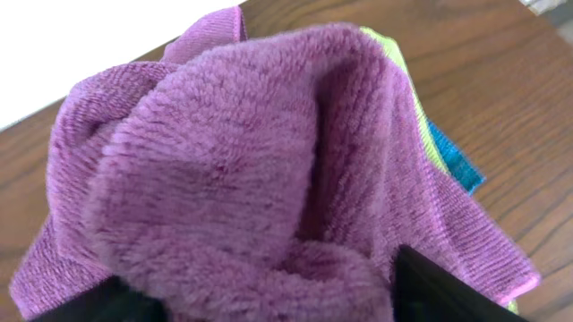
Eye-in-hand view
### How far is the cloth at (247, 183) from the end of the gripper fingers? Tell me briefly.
The gap from the gripper tips to the cloth at (247, 183) is around 3.9 cm.

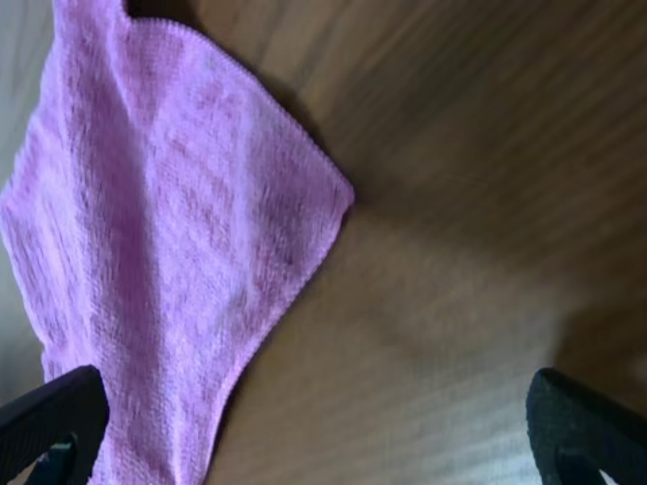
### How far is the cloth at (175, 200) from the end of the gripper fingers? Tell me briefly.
The gap from the gripper tips to the cloth at (175, 200) is around 12.5 cm.

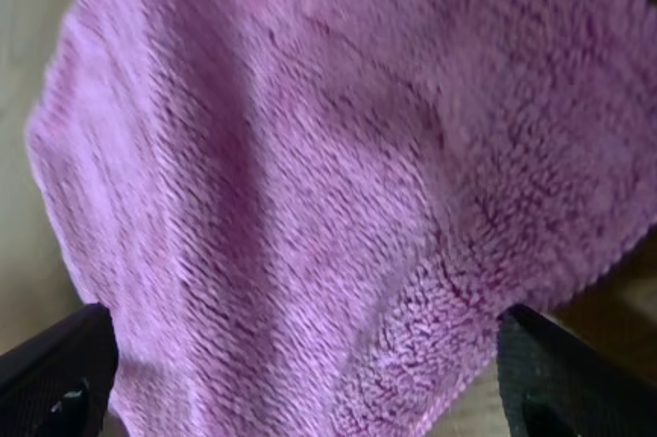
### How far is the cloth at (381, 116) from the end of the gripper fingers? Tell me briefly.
The gap from the gripper tips to the cloth at (381, 116) is around 5.2 cm.

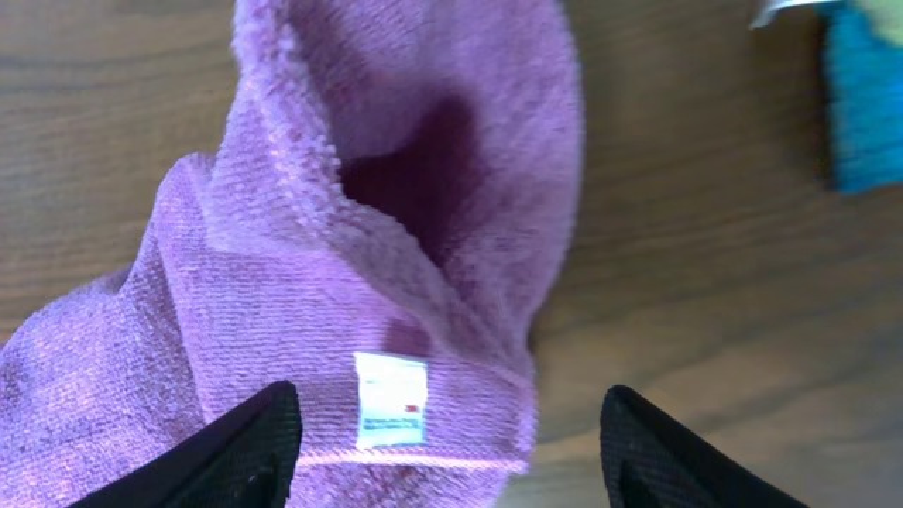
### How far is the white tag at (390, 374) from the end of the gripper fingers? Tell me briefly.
The gap from the gripper tips to the white tag at (390, 374) is around 5.3 cm.

